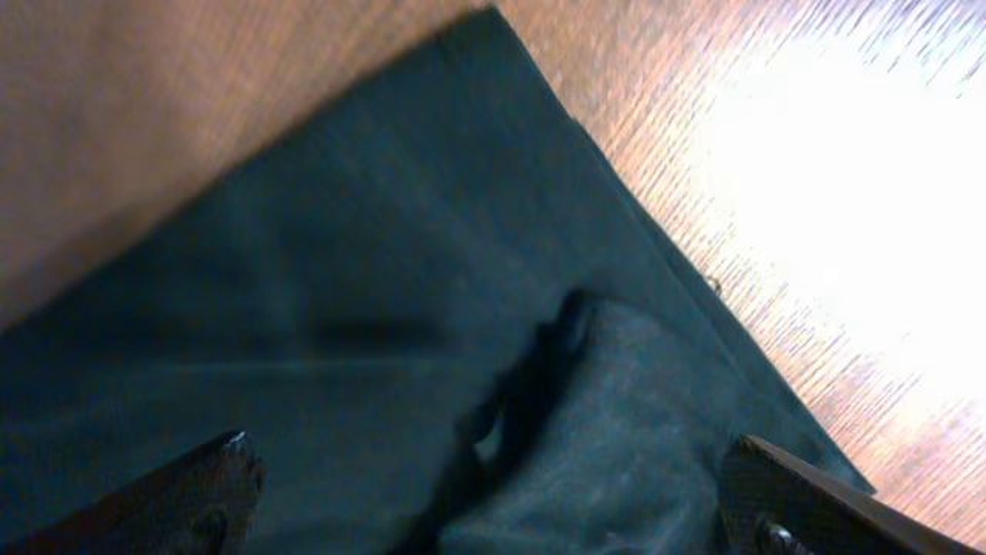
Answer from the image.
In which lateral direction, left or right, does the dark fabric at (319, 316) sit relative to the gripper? Left!
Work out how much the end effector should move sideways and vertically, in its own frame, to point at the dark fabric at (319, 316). Left by 0.064 m, down by 0.021 m
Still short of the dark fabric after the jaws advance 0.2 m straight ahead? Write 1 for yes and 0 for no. 0
